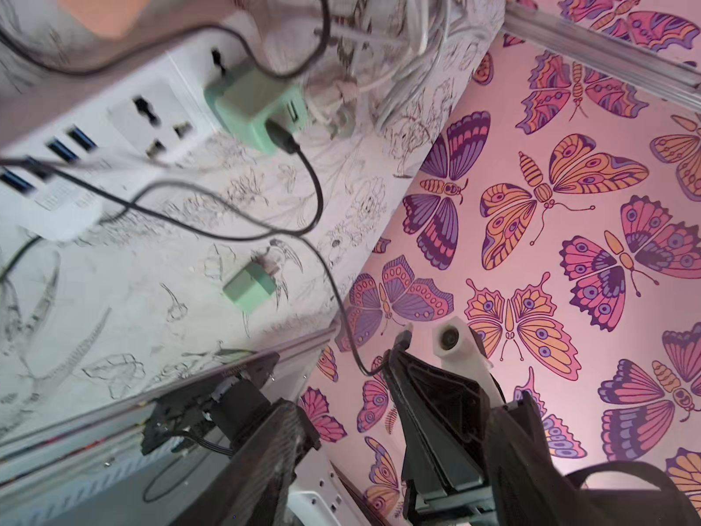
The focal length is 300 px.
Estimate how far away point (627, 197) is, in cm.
54.7
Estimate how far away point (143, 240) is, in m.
0.228
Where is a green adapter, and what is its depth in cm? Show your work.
Location: (248, 99)
Edges: (228, 130), (284, 82)
Span in pixels = √((284 − 228)² + (130 − 82)²) = 74 px
Actual span ≈ 4.4 cm
Distance = focal length × actual span ÷ span in pixels = 300 × 4.4 ÷ 74 = 17.8 cm
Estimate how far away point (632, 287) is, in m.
0.538
